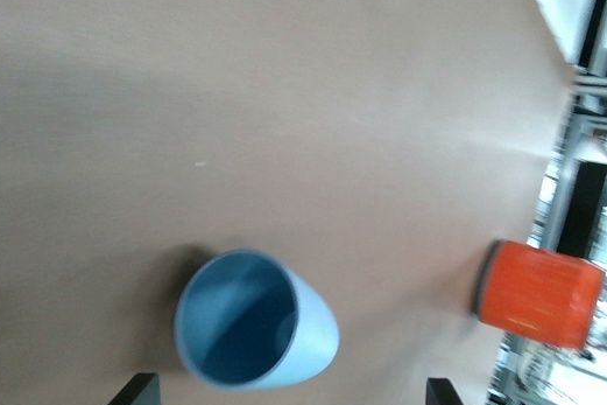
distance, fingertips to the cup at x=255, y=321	5.9 inches
